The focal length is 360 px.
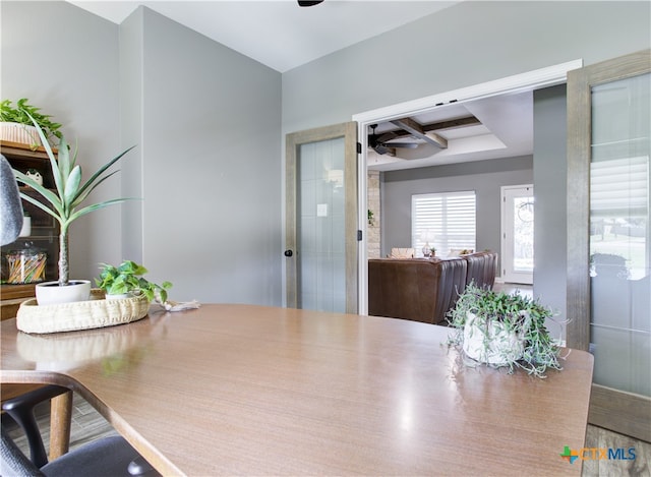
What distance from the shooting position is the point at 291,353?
913 mm

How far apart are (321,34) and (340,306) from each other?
7.83ft

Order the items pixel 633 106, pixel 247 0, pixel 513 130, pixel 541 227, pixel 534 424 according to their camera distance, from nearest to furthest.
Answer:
pixel 534 424
pixel 633 106
pixel 247 0
pixel 541 227
pixel 513 130

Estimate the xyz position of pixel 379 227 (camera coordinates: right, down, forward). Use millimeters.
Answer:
(1363, -280, 8984)

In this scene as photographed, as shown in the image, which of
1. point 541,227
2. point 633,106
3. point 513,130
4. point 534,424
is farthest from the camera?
point 513,130

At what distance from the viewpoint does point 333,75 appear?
10.9ft

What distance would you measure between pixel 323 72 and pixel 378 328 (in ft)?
9.60

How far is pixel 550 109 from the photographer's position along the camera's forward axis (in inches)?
123

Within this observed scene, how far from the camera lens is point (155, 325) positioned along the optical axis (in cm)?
120

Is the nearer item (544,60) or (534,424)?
(534,424)

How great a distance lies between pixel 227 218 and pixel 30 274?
1.44 meters

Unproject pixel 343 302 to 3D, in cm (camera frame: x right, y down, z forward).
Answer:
(16, 59, 329)

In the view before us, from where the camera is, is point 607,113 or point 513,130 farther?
point 513,130

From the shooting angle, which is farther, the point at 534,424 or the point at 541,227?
the point at 541,227

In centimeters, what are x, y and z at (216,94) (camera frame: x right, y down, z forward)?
(-96, -127, 315)

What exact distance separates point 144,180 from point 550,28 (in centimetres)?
291

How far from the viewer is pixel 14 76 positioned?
7.75ft

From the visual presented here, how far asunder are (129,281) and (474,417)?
3.84 ft

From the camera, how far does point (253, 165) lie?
347cm

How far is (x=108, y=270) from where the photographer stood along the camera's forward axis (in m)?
1.30

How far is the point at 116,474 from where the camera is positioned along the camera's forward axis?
87 centimetres

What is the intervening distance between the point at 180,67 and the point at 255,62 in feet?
2.82

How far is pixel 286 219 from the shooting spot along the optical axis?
369 cm
